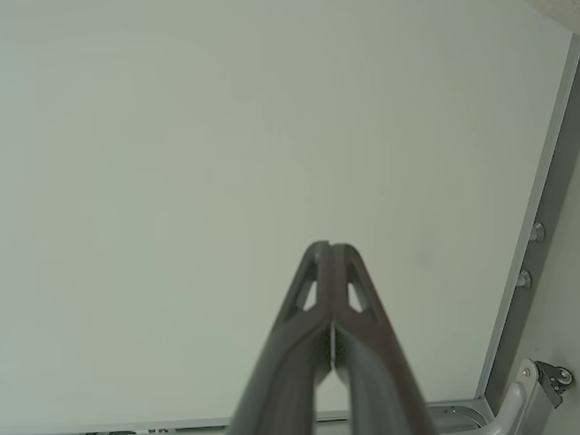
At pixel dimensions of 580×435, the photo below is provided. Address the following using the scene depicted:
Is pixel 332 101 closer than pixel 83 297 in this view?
Yes

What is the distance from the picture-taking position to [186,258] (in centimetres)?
72.8

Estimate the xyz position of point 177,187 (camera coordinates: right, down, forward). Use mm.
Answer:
(-171, -45, 673)

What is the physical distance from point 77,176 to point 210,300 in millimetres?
293

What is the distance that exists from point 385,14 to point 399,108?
0.130m

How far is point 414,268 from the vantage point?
75.6 centimetres

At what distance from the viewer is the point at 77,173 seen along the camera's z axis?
0.654m

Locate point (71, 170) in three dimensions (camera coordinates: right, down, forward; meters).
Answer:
(-0.320, -0.068, 0.652)

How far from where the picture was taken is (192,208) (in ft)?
2.263

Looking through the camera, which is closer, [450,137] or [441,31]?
[441,31]

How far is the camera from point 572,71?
60.2 centimetres

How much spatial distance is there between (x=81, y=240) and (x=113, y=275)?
7.7 cm

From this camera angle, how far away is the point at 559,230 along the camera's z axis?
0.732m

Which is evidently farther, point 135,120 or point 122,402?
point 122,402

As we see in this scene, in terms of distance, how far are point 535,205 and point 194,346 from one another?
65.3cm

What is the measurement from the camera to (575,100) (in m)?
0.665

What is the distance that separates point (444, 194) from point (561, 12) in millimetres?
429

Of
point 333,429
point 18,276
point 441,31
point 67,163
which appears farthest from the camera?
point 333,429

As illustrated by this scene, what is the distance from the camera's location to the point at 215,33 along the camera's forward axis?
580mm

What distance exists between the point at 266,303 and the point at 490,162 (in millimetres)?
446

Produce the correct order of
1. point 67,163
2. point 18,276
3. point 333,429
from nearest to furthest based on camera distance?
point 67,163 → point 18,276 → point 333,429

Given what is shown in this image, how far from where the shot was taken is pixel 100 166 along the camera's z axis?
0.651 m

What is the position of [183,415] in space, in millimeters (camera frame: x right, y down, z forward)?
(-219, 407, 896)
